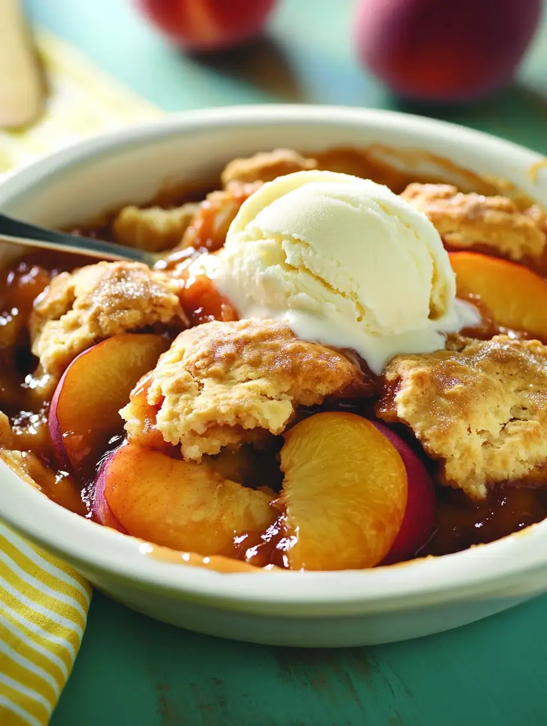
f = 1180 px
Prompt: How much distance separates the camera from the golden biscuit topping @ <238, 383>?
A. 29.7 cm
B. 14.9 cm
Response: A

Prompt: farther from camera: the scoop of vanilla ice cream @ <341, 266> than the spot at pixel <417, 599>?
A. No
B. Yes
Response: B

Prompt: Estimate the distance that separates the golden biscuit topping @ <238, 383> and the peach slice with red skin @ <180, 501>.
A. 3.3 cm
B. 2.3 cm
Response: A

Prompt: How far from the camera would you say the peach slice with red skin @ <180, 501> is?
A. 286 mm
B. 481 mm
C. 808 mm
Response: A

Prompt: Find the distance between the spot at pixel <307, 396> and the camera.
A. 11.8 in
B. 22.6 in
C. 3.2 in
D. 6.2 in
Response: A

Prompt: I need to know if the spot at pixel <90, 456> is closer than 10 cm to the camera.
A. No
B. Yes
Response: A

